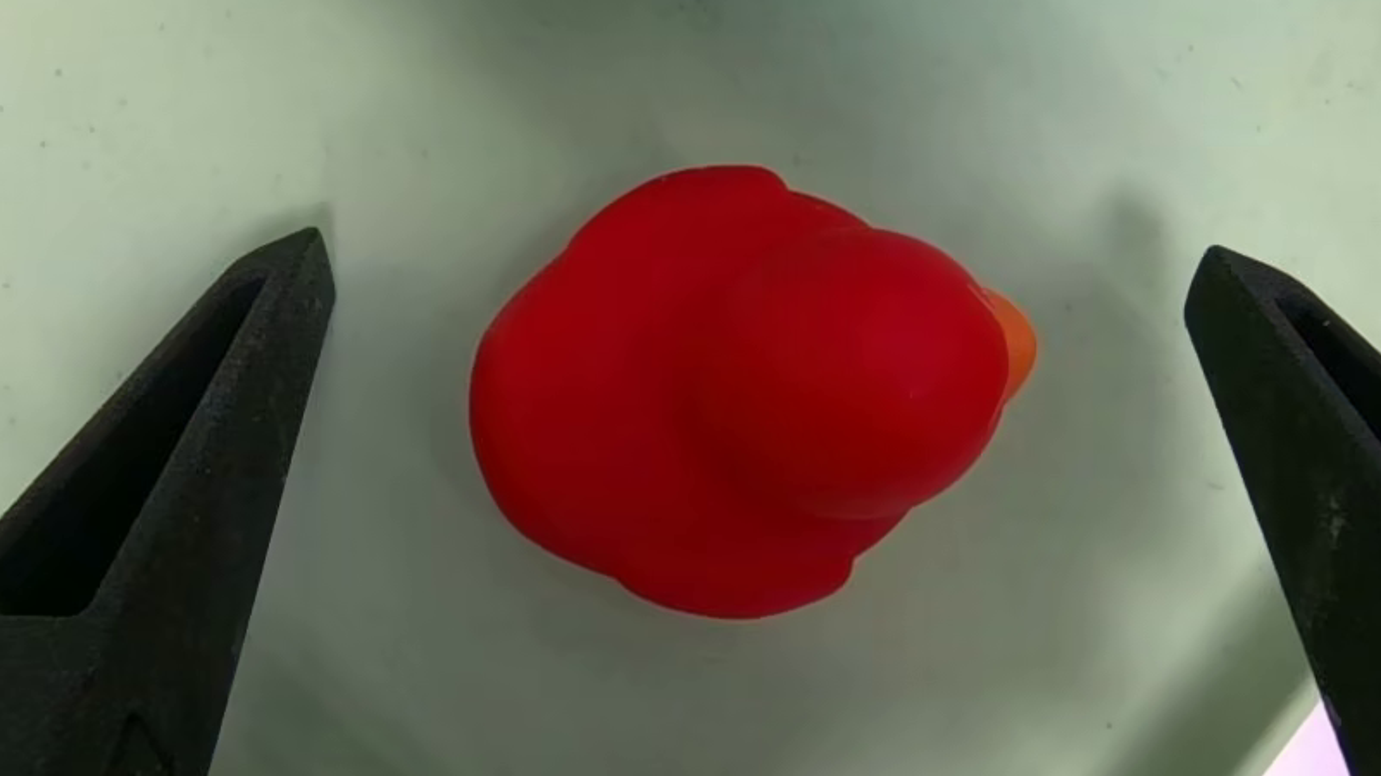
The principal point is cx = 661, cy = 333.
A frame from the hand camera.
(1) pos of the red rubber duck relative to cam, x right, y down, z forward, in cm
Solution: (0.7, 0.5, 10.1)
